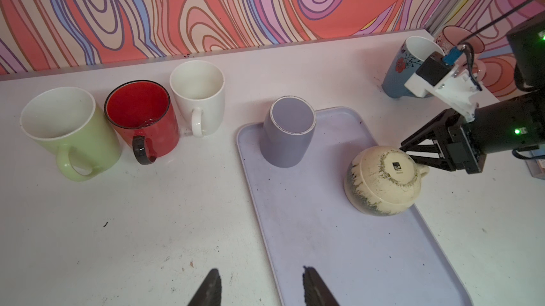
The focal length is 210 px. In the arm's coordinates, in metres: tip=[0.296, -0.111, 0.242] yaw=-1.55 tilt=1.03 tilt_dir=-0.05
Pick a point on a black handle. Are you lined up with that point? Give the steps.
Black handle: pixel (140, 138)
Spot straight below the gripper: (240, 297)
Gap right in the image ~ -0.146 m
Gap up in the image ~ 0.172 m
Image right, in the arm's axes = (cos(yaw), sin(yaw)) = (cos(-1.55), sin(-1.55)) = (0.021, -1.000)
Image up, in the arm's axes = (-sin(yaw), cos(yaw)) = (1.000, 0.021)
Move = gap right * image right + gap up * image up = -0.146 * (0.021, -1.000) + 0.172 * (1.000, 0.021) = (0.169, 0.150) m
Goal = tip + move = (0.296, -0.111) + (0.169, 0.150) = (0.465, 0.039) m
Length of the move = sqrt(0.169**2 + 0.150**2) = 0.226 m
Lined up (within 0.02 m)? 0.226 >= 0.02, so no
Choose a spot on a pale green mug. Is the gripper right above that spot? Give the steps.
Pale green mug: pixel (63, 121)
Spot straight below the gripper: (240, 297)
Gap right in the image ~ -0.267 m
Gap up in the image ~ 0.205 m
Image right, in the arm's axes = (cos(yaw), sin(yaw)) = (cos(-1.55), sin(-1.55)) = (0.021, -1.000)
Image up, in the arm's axes = (-sin(yaw), cos(yaw)) = (1.000, 0.021)
Move = gap right * image right + gap up * image up = -0.267 * (0.021, -1.000) + 0.205 * (1.000, 0.021) = (0.199, 0.271) m
Goal = tip + move = (0.296, -0.111) + (0.199, 0.271) = (0.495, 0.160) m
Length of the move = sqrt(0.199**2 + 0.271**2) = 0.336 m
Lined up (within 0.02 m)? 0.336 >= 0.02, so no
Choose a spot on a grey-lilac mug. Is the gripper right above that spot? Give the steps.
Grey-lilac mug: pixel (289, 125)
Spot straight below the gripper: (240, 297)
Gap right in the image ~ 0.061 m
Gap up in the image ~ 0.207 m
Image right, in the arm's axes = (cos(yaw), sin(yaw)) = (cos(-1.55), sin(-1.55)) = (0.021, -1.000)
Image up, in the arm's axes = (-sin(yaw), cos(yaw)) = (1.000, 0.021)
Move = gap right * image right + gap up * image up = 0.061 * (0.021, -1.000) + 0.207 * (1.000, 0.021) = (0.208, -0.057) m
Goal = tip + move = (0.296, -0.111) + (0.208, -0.057) = (0.504, -0.168) m
Length of the move = sqrt(0.208**2 + (-0.057)**2) = 0.216 m
Lined up (within 0.02 m)? 0.216 >= 0.02, so no
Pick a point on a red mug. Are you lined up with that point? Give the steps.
Red mug: pixel (138, 108)
Spot straight below the gripper: (240, 297)
Gap right in the image ~ -0.185 m
Gap up in the image ~ 0.256 m
Image right, in the arm's axes = (cos(yaw), sin(yaw)) = (cos(-1.55), sin(-1.55)) = (0.021, -1.000)
Image up, in the arm's axes = (-sin(yaw), cos(yaw)) = (1.000, 0.021)
Move = gap right * image right + gap up * image up = -0.185 * (0.021, -1.000) + 0.256 * (1.000, 0.021) = (0.252, 0.190) m
Goal = tip + move = (0.296, -0.111) + (0.252, 0.190) = (0.548, 0.079) m
Length of the move = sqrt(0.252**2 + 0.190**2) = 0.316 m
Lined up (within 0.02 m)? 0.316 >= 0.02, so no
